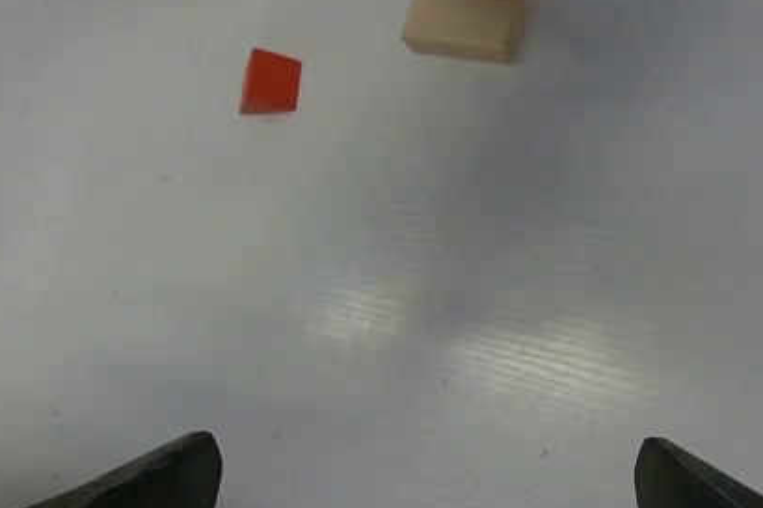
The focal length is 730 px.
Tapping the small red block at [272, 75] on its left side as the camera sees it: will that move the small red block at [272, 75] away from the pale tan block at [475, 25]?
no
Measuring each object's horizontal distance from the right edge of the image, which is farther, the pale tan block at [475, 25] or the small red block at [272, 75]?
the small red block
